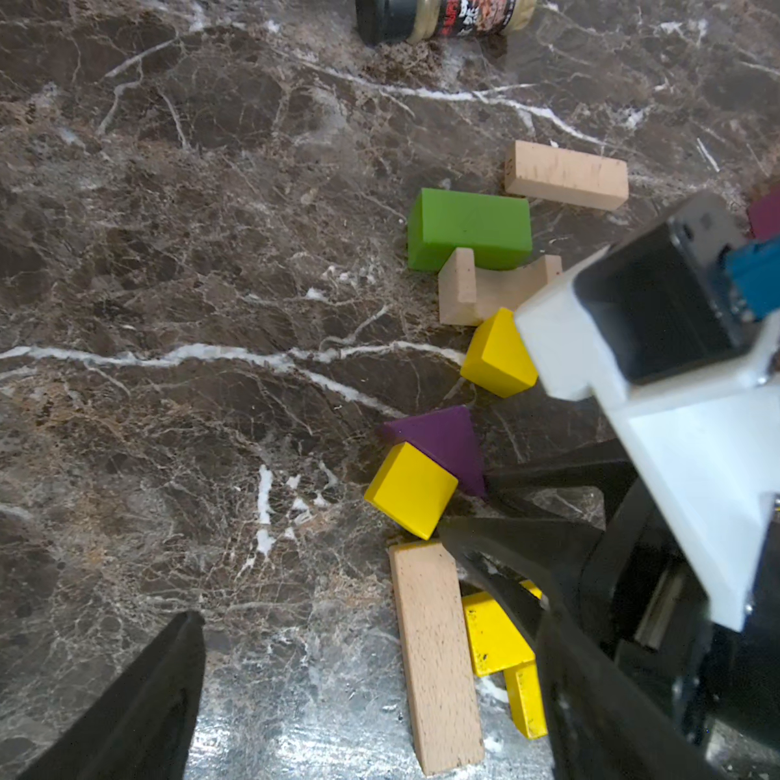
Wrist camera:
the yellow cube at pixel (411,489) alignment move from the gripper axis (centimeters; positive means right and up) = [+2, -4]
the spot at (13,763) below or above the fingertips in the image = below
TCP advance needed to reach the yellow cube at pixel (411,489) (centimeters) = 9
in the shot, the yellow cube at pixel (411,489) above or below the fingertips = above
